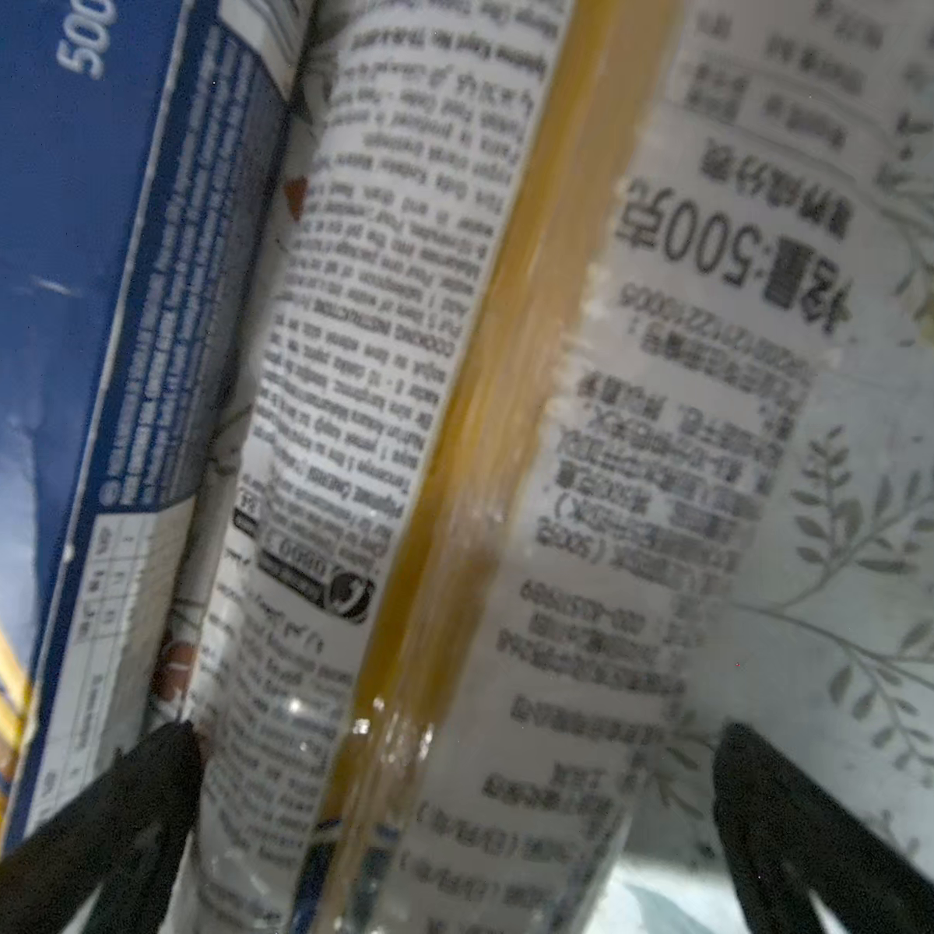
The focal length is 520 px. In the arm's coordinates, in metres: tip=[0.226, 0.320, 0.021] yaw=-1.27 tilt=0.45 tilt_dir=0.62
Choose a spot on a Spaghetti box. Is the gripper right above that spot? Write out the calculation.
Spaghetti box: at (5, 170)
Going straight down, the gripper lands at: (452, 754)
Offset right in the picture ≈ -0.055 m
Offset up in the picture ≈ 0.086 m
Picture right, in the arm's axes = (cos(yaw), sin(yaw)) = (cos(-1.27), sin(-1.27)) = (0.296, -0.955)
Picture up, in the arm's axes = (-sin(yaw), cos(yaw)) = (0.955, 0.296)
Move = offset right × picture right + offset up × picture up = -0.055 × (0.296, -0.955) + 0.086 × (0.955, 0.296) = (0.066, 0.078) m
New position = tip + move = (0.226, 0.320) + (0.066, 0.078) = (0.292, 0.398) m
Length of the move = √(0.066² + 0.078²) = 0.102 m
Lined up (within 0.02 m)? 0.102 ≥ 0.02, so no
